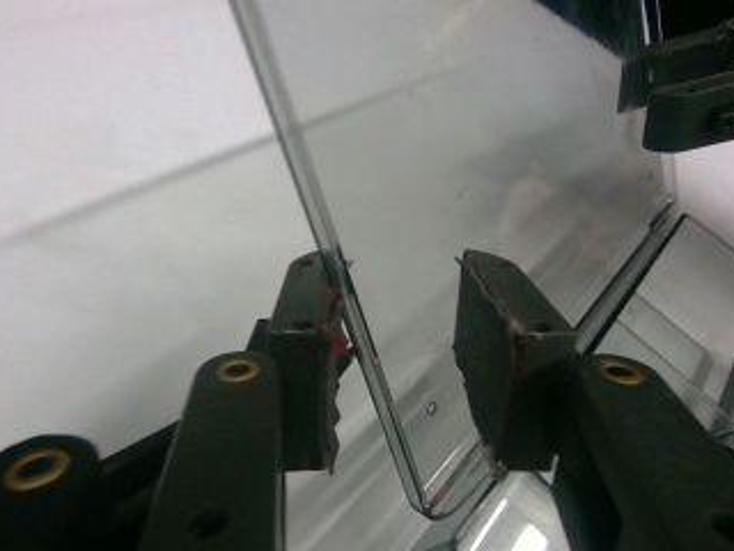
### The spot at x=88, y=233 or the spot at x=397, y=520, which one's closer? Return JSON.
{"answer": "spot at x=397, y=520"}

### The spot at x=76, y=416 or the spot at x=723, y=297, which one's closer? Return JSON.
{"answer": "spot at x=76, y=416"}

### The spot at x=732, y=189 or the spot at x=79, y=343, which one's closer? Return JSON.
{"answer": "spot at x=79, y=343"}

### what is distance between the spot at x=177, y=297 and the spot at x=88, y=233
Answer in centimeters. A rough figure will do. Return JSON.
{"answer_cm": 4}

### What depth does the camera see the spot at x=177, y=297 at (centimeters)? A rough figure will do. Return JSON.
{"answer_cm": 17}

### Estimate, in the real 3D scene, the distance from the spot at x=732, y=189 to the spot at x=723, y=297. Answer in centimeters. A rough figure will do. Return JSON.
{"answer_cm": 12}

